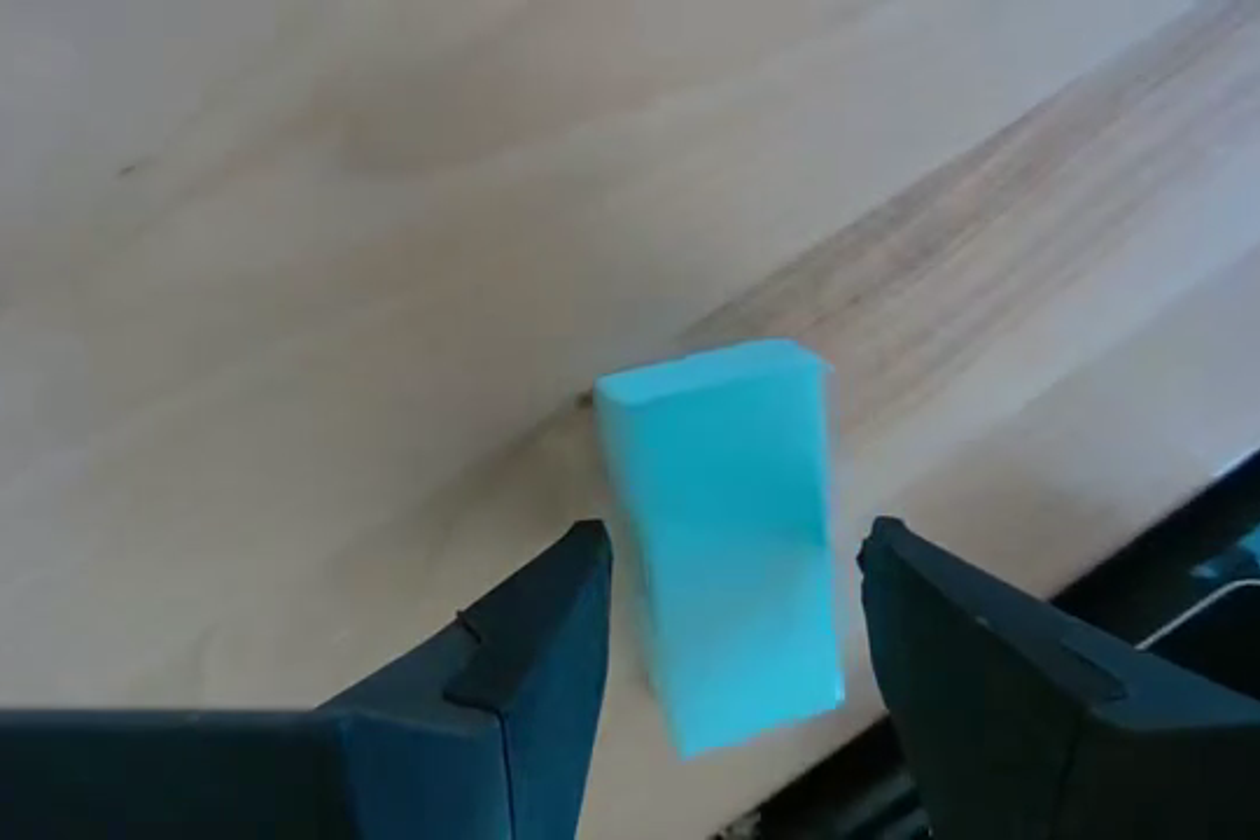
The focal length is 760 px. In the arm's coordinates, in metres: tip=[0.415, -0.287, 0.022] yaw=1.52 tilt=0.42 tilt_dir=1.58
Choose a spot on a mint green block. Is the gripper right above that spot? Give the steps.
Mint green block: pixel (717, 537)
Spot straight below the gripper: (723, 558)
Error right in the image ≈ -0.001 m
Error up in the image ≈ 0.003 m
Image right, in the arm's axes = (cos(yaw), sin(yaw)) = (cos(1.52), sin(1.52)) = (0.051, 0.999)
Image up, in the arm's axes = (-sin(yaw), cos(yaw)) = (-0.999, 0.051)
Move = error right × image right + error up × image up = -0.001 × (0.051, 0.999) + 0.003 × (-0.999, 0.051) = (-0.003, -0.001) m
Target = tip + move = (0.415, -0.287) + (-0.003, -0.001) = (0.412, -0.288) m
Length of the move = √((-0.003)² + (-0.001)²) = 0.003 m
Lined up (within 0.02 m)? 0.003 < 0.02, so yes
